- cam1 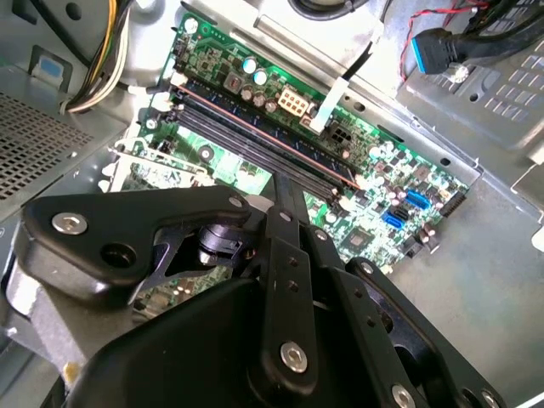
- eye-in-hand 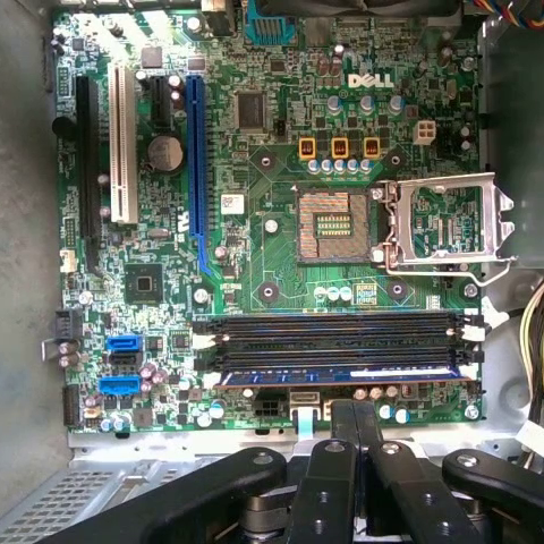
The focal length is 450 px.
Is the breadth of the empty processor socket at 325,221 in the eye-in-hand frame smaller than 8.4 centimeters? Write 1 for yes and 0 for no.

1

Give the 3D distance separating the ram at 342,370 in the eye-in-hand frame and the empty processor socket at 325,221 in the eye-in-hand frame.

approximately 8.5 centimeters

